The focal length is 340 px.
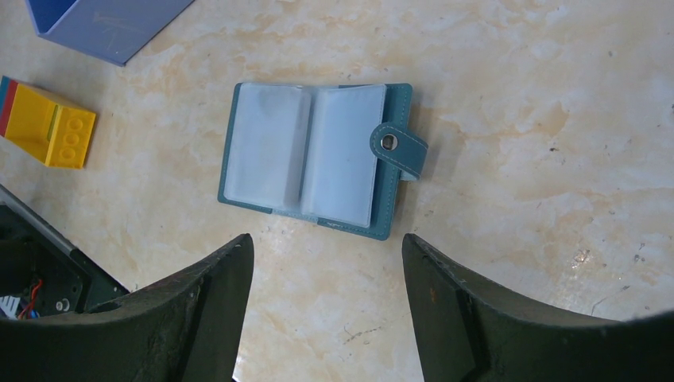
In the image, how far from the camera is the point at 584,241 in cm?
19.7

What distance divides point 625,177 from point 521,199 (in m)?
0.054

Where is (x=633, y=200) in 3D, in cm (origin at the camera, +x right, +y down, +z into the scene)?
(16.5, 0.4, 18.9)

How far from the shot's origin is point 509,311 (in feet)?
0.231

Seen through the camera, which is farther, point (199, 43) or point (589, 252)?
point (199, 43)

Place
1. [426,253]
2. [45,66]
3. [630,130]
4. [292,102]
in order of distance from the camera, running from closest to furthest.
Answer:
[426,253] → [630,130] → [292,102] → [45,66]

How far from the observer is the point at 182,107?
323 mm

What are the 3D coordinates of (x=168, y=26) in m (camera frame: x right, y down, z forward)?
(-0.165, -0.163, 0.334)

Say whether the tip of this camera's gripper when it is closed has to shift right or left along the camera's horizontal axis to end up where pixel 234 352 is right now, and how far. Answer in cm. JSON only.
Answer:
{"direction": "left", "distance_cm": 3.2}

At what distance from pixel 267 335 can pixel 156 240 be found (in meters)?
0.147

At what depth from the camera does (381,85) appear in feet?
0.729

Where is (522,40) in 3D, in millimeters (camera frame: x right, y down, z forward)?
(117, -96, 214)

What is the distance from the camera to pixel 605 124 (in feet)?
0.641

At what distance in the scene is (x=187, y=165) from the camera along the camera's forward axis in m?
0.318

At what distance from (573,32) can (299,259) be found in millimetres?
236

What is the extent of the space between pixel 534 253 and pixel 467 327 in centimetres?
15.6

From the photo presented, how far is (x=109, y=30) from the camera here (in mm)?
308

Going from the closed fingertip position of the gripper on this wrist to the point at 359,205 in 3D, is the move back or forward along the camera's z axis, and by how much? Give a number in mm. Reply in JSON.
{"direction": "forward", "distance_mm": 80}

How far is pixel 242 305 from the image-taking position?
127 millimetres

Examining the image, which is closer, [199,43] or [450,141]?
[450,141]

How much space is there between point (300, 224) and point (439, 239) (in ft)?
0.344

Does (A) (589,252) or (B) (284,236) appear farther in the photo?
(B) (284,236)

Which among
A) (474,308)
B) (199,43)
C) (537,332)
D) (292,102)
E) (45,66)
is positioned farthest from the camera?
(45,66)

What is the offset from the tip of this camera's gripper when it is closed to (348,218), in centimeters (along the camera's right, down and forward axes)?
(1.2, -0.3, 8.5)

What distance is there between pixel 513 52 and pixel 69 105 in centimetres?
42.1

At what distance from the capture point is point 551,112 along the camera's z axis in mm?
206

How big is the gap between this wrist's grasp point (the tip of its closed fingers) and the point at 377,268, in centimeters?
10.6
